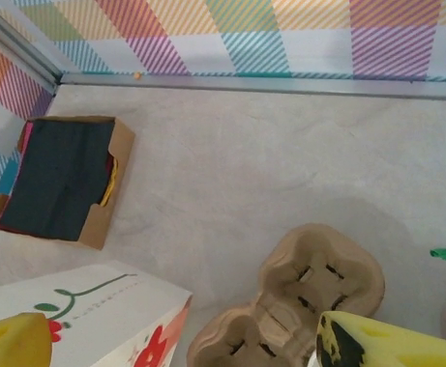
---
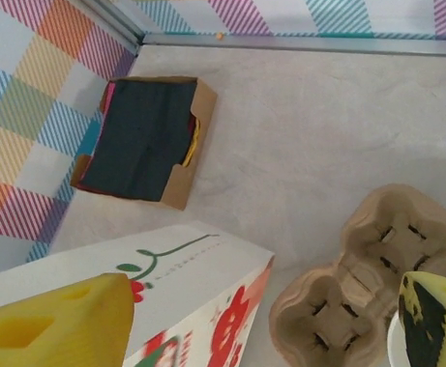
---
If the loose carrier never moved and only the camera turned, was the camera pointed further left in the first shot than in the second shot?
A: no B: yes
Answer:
A
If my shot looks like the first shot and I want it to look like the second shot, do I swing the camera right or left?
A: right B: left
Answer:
B
